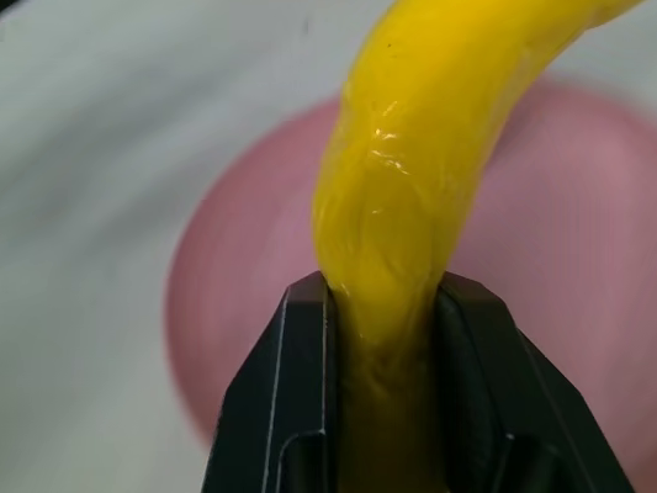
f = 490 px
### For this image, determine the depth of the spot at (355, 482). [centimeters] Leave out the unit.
7.3

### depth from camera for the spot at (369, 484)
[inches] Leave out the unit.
2.9

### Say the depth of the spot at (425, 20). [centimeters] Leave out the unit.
7.8

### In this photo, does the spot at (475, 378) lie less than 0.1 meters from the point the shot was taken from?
yes

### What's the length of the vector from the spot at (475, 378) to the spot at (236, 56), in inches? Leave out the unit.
12.6

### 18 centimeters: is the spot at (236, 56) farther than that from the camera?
yes

